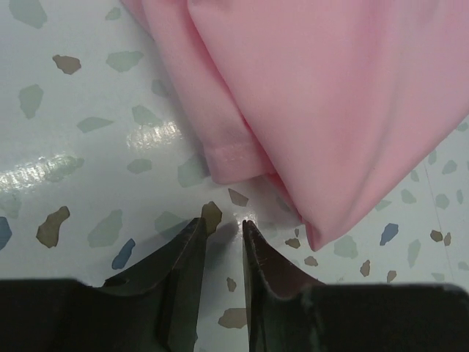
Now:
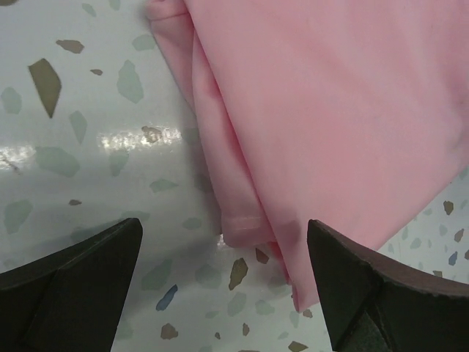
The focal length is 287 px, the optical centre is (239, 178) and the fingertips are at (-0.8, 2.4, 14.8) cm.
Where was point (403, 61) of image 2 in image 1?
out of view
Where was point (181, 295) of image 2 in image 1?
[141, 250]
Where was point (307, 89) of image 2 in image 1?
out of view
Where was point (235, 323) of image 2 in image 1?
[217, 278]
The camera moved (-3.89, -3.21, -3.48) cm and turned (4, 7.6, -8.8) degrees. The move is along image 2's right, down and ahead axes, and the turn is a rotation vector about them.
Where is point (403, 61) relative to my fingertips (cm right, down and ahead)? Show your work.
In image 1: out of view, so can't triangulate
Depth by eye ≈ 22.6 cm
Right of the camera ≈ 13.1 cm
Down from the camera ≈ -9.4 cm
From the fingertips = (right, down, depth) − fingertips = (13.1, -9.4, 22.6) − (-0.8, 2.4, 14.8) = (13.9, -11.8, 7.8) cm
If I closed now, would that point be between the fingertips? no
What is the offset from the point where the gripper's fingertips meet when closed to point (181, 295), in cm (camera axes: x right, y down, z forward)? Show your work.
In image 1: (141, 250)
Lens distortion: small
Corrected for the turn = (141, 250) rotated by (-4, -7.6, 8.8) degrees = (81, 256)
Disparity in x = 81 − 181 = -100 px
Pixels from centre = 81 − 239 = -158 px
Depth = (focal length × move right − pixels from centre × move ahead) ÷ disparity = (287 × (-3.89) − (-158) × (-3.48)) ÷ (-100) = (-1116.43 − 549.84) ÷ (-100) = -1666.27 ÷ (-100) = 16.7 cm
Right of the camera = (x − centre x) × depth ÷ focal length = (181 − 239) × 16.7 ÷ 287 = -3.4 cm
Down from the camera = (y − centre y) × depth ÷ focal length = (295 − 178) × 16.7 ÷ 287 = 6.8 cm
From the fingertips = (right, down, depth) − fingertips = (-3.4, 6.8, 16.7) − (-0.8, 2.4, 14.8) = (-2.6, 4.4, 1.9) cm
If I closed now, would that point be between the fingertips? no
